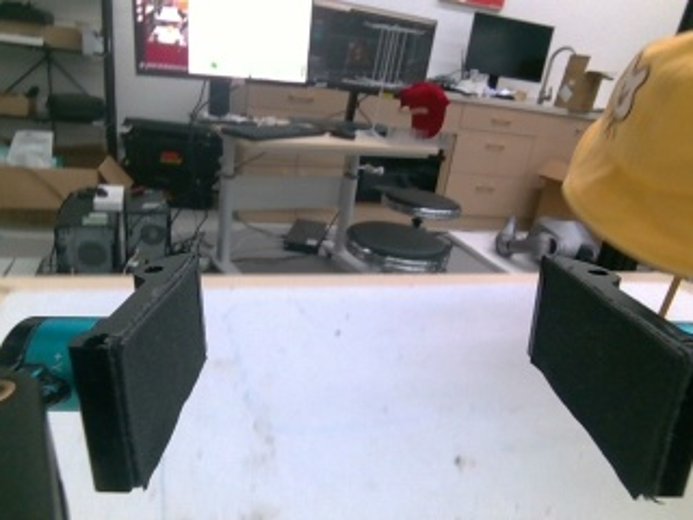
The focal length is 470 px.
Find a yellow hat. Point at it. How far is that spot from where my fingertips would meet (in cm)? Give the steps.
Where the fingertips would meet: pixel (363, 290), depth ~ 11.4 cm
Yellow hat: pixel (672, 189), depth ~ 28.8 cm
Forward = object depth - fingertip depth = 28.8 - 11.4 = 17.4 cm
Right of the fingertips ~ 20.6 cm
Down from the fingertips ~ -5.1 cm
Straight-line distance = sqrt(forward**2 + right**2 + down**2) = sqrt(17.4**2 + 20.6**2 + (-5.1)**2) = 27.4 cm
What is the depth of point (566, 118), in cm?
308.5
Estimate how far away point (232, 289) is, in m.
0.47
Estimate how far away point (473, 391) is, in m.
0.35
